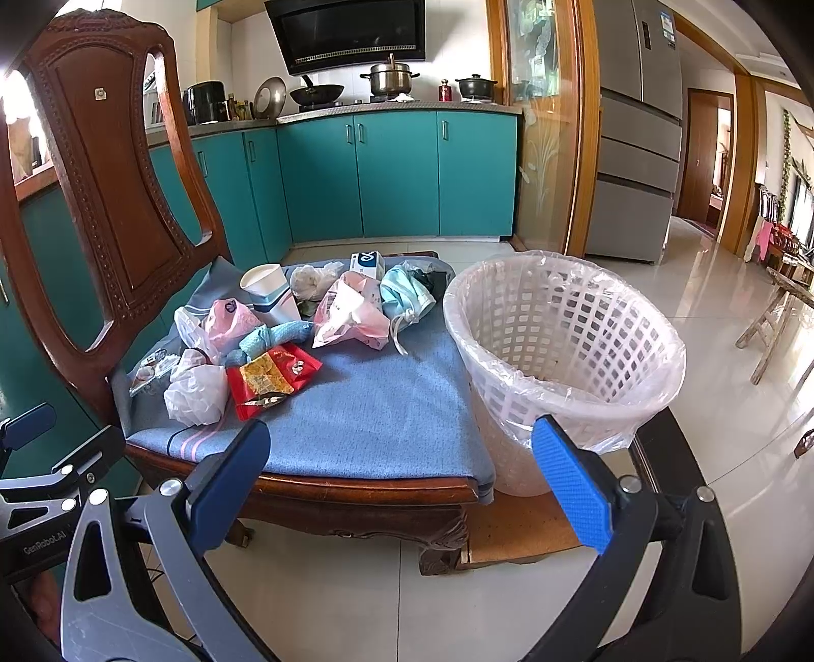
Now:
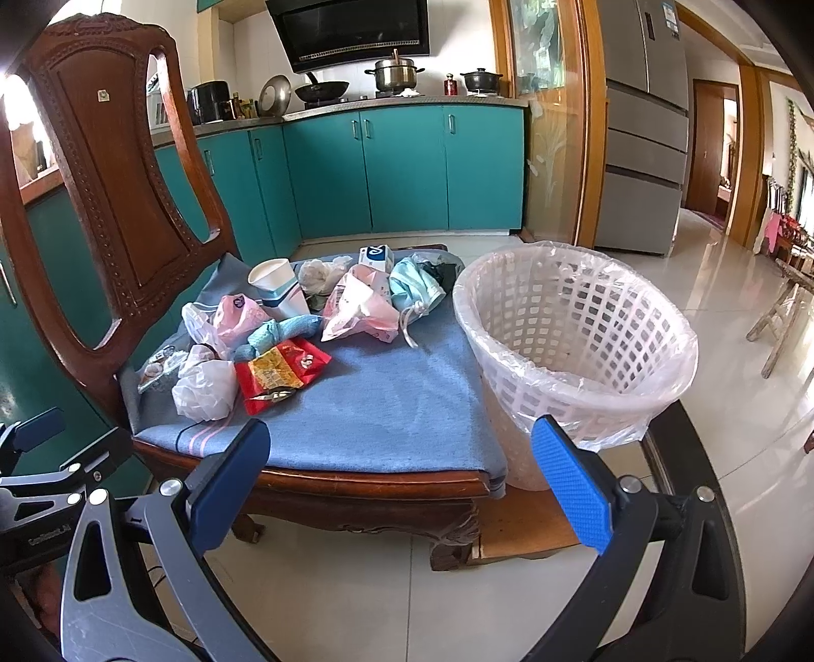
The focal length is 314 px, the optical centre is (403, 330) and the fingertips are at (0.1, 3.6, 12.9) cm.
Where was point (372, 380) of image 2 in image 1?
[362, 387]
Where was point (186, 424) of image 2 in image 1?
[177, 429]
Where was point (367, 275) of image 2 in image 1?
[358, 282]
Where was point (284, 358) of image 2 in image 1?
[276, 364]
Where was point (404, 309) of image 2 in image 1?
[394, 317]
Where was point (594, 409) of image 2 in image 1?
[582, 418]
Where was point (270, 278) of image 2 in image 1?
[262, 283]
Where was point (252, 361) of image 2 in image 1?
[243, 366]
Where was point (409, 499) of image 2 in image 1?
[399, 505]
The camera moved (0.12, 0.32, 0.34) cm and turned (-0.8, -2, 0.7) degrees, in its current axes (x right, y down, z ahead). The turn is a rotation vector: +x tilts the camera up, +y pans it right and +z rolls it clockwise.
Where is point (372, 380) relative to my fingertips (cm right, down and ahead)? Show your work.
Same point in image 1: (362, 387)
Lens distortion: small
With the camera's turn undone = (362, 387) rotated by (0.8, 2, -0.7) degrees = (374, 383)
Parallax in y = 383 - 380 = 3 px, too small to triangulate
Depth by eye: about 29.4 cm
Right of the camera = (x - centre x) * depth / focal length = (372 - 403) * 29.4 / 314 = -2.9 cm
Down from the camera = (y - centre y) * depth / focal length = (380 - 330) * 29.4 / 314 = 4.7 cm
From the fingertips = (right, down, depth) - fingertips = (-2.9, 4.7, 29.4) - (0.1, 3.6, 12.9) = (-3.0, 1.1, 16.5) cm
Between the fingers? no
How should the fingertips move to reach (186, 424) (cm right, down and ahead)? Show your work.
Same point in image 1: (177, 429)
Lens distortion: too large to triangulate
Depth by eye: about 25.1 cm
Right of the camera: about -21.9 cm
Down from the camera: about 9.5 cm
From the fingertips = (right, down, depth) - fingertips = (-21.9, 9.5, 25.1) - (0.1, 3.6, 12.9) = (-22.0, 5.9, 12.2) cm
Between the fingers? no
